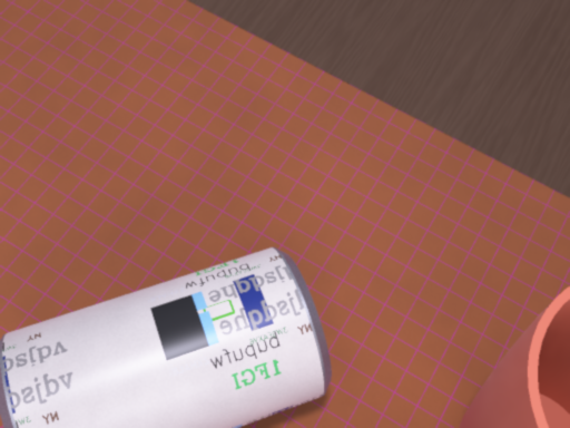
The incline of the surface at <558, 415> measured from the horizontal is 0°.
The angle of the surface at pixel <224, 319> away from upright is 90°.
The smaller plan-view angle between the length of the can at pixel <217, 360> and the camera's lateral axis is 21°.
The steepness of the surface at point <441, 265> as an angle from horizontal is 0°.
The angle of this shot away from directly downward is 26°.
